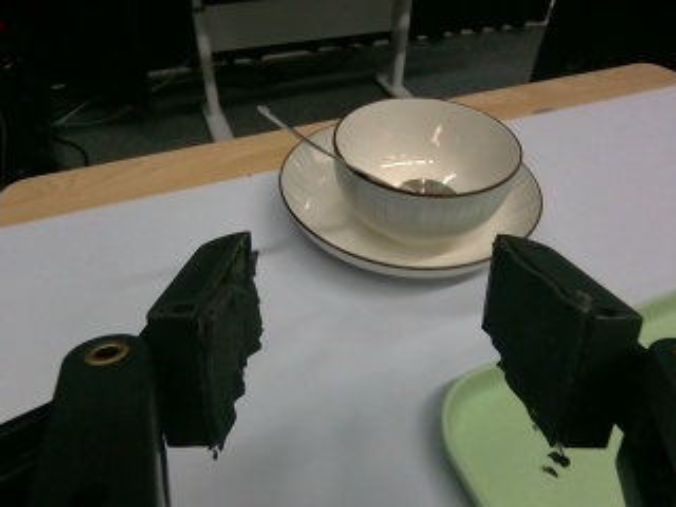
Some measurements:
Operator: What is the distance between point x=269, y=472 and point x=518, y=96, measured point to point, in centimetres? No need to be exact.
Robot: The distance of point x=269, y=472 from point x=518, y=96 is about 51 centimetres.
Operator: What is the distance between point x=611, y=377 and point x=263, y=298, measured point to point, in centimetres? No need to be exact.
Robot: The distance of point x=611, y=377 from point x=263, y=298 is about 23 centimetres.
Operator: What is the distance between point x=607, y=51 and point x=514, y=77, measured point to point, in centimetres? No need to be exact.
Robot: The distance of point x=607, y=51 from point x=514, y=77 is about 71 centimetres.
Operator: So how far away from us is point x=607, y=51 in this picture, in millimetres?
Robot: The distance between the lens and point x=607, y=51 is 1347 millimetres.
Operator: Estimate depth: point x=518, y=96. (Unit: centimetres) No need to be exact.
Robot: In camera coordinates, point x=518, y=96 has a depth of 55 centimetres.
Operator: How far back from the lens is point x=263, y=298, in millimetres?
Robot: Seen from the camera, point x=263, y=298 lies at a depth of 284 millimetres.
